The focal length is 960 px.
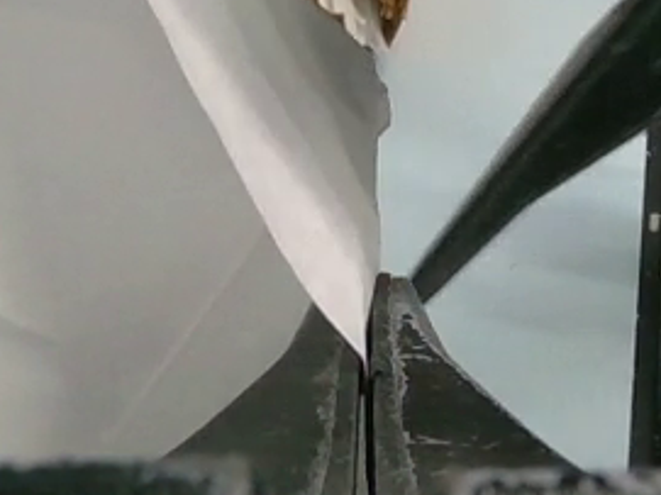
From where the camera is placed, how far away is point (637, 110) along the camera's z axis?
0.152 metres

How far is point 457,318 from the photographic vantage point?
1.915ft

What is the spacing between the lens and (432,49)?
0.704m

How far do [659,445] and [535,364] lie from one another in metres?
0.083

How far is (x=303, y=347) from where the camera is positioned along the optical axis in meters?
0.115

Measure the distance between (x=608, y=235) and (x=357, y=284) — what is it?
519 mm

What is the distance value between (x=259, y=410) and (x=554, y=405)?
1.597 feet

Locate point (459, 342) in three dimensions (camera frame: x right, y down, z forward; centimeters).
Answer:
(7.8, 5.6, 57.5)

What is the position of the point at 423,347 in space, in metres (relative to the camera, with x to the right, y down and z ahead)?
(0.011, 0.012, 0.114)

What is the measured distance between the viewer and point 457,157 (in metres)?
0.648

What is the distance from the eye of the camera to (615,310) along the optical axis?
59.0 cm

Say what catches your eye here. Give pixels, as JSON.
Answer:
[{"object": "paper", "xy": [81, 130]}]

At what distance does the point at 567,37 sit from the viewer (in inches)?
28.24

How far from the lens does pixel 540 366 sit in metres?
0.568
